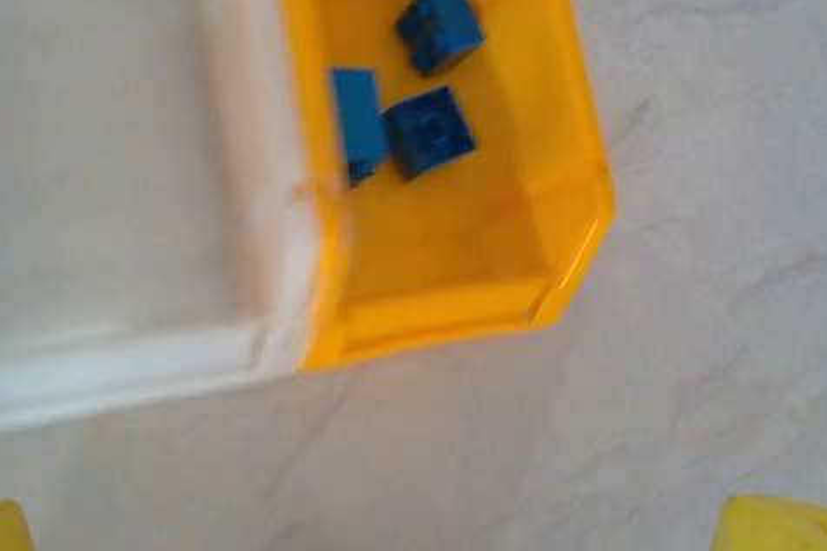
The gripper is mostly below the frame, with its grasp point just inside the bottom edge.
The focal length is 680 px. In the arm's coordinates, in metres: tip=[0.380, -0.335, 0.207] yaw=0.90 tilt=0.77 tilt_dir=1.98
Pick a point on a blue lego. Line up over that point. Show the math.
Blue lego: at (438, 26)
Spot straight below the gripper: (167, 462)
Error right in the image ~ 0.100 m
Error up in the image ~ 0.183 m
Image right, in the arm's axes = (cos(yaw), sin(yaw)) = (cos(0.90), sin(0.90)) = (0.622, 0.783)
Image up, in the arm's axes = (-sin(yaw), cos(yaw)) = (-0.783, 0.622)
Move = error right * image right + error up * image up = 0.100 * (0.622, 0.783) + 0.183 * (-0.783, 0.622) = (-0.081, 0.192) m
Target = tip + move = (0.380, -0.335) + (-0.081, 0.192) = (0.299, -0.143) m
Distance to move = sqrt((-0.081)**2 + 0.192**2) = 0.208 m
Lined up before moving (within 0.02 m)? 0.208 >= 0.02, so no
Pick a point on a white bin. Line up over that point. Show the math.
White bin: at (80, 223)
Spot straight below the gripper: (167, 462)
Error right in the image ~ -0.036 m
Error up in the image ~ 0.089 m
Image right, in the arm's axes = (cos(yaw), sin(yaw)) = (cos(0.90), sin(0.90)) = (0.622, 0.783)
Image up, in the arm's axes = (-sin(yaw), cos(yaw)) = (-0.783, 0.622)
Move = error right * image right + error up * image up = -0.036 * (0.622, 0.783) + 0.089 * (-0.783, 0.622) = (-0.092, 0.027) m
Target = tip + move = (0.380, -0.335) + (-0.092, 0.027) = (0.288, -0.308) m
Distance to move = sqrt((-0.092)**2 + 0.027**2) = 0.096 m
Lined up before moving (within 0.02 m)? 0.096 >= 0.02, so no
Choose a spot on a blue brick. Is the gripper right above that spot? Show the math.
Blue brick: at (353, 84)
Spot straight below the gripper: (167, 462)
Error right in the image ~ 0.059 m
Error up in the image ~ 0.146 m
Image right, in the arm's axes = (cos(yaw), sin(yaw)) = (cos(0.90), sin(0.90)) = (0.622, 0.783)
Image up, in the arm's axes = (-sin(yaw), cos(yaw)) = (-0.783, 0.622)
Move = error right * image right + error up * image up = 0.059 * (0.622, 0.783) + 0.146 * (-0.783, 0.622) = (-0.078, 0.137) m
Target = tip + move = (0.380, -0.335) + (-0.078, 0.137) = (0.302, -0.198) m
Distance to move = sqrt((-0.078)**2 + 0.137**2) = 0.158 m
Lined up (within 0.02 m)? 0.158 >= 0.02, so no
